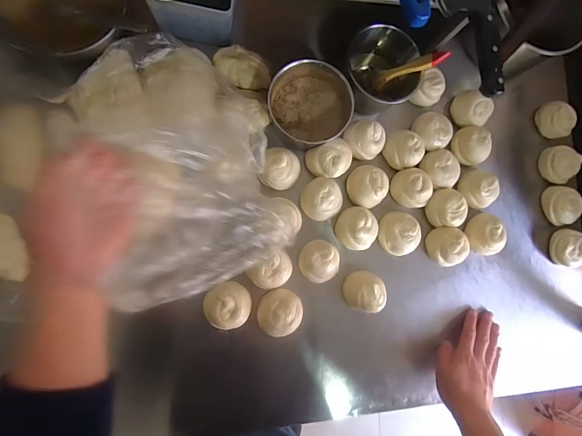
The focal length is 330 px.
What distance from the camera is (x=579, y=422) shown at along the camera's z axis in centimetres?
156.6

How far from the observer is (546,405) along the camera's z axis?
159.0cm

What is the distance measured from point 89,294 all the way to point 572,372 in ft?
2.811

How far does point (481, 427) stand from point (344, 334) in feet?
0.771

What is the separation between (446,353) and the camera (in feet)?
1.896

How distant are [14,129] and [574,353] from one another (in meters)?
1.079

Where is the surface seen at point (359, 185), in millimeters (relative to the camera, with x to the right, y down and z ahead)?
(116, -55, 564)

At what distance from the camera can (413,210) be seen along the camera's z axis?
24.52 inches

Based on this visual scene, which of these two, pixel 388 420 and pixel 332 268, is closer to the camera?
pixel 332 268

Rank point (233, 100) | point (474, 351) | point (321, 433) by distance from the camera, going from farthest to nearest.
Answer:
point (321, 433)
point (474, 351)
point (233, 100)

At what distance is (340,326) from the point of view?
579 millimetres

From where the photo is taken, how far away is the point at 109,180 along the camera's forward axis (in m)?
0.309

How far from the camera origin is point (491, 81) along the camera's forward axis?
0.421m

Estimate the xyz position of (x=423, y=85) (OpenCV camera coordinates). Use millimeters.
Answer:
(239, -239, 599)

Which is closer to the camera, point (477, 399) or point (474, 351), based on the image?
point (477, 399)

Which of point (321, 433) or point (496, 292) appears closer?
point (496, 292)

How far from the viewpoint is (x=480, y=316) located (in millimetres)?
613

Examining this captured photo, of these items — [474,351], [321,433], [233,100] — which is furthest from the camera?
[321,433]

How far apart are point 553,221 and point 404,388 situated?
430mm

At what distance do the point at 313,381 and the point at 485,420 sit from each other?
26.5 cm

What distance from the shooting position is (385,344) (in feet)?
1.931

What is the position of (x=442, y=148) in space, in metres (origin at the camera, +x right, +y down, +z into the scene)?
(0.276, -0.127, 0.607)

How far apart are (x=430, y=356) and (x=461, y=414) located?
0.324ft
